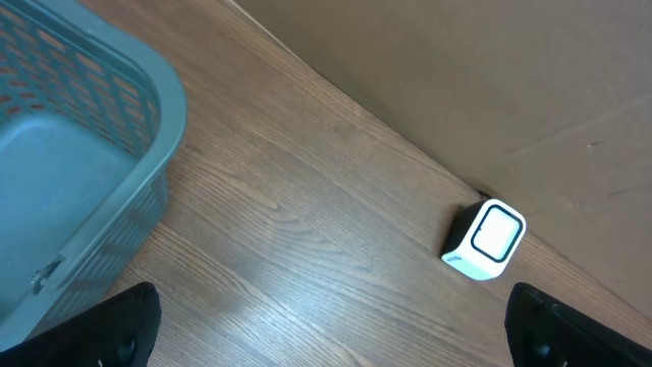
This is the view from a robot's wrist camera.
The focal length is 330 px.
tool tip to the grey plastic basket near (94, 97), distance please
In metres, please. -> 0.378
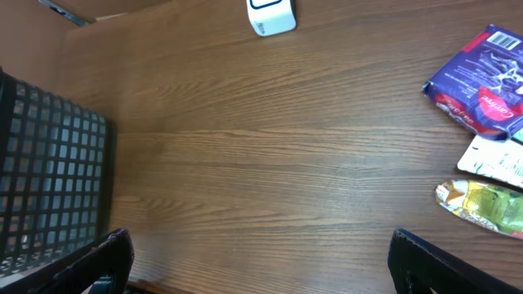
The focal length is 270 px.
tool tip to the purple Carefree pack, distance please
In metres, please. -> 0.411
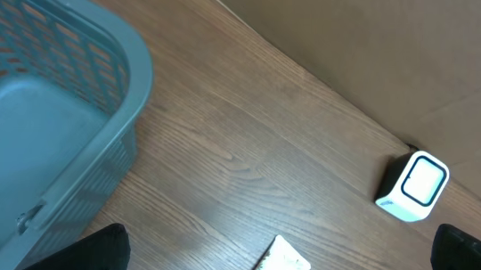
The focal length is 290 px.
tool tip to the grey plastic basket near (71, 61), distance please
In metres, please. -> 0.377
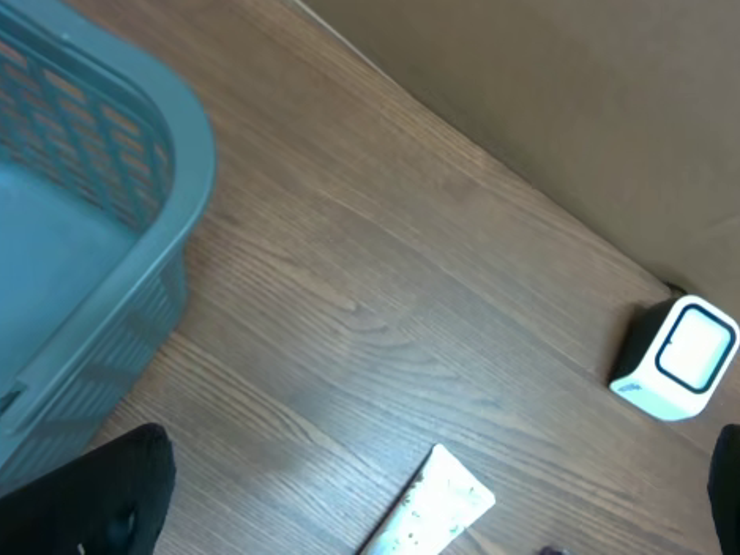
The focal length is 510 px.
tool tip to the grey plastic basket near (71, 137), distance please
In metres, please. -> 0.377
